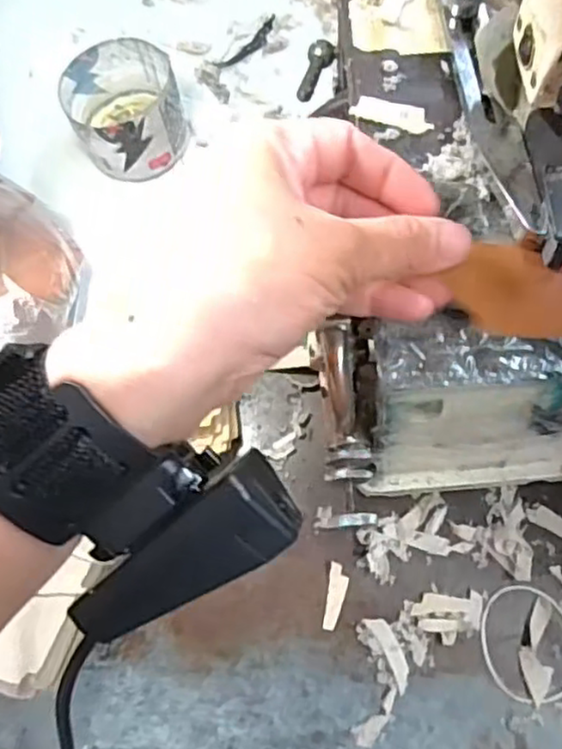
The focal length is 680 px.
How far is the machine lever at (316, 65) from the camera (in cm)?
34.3
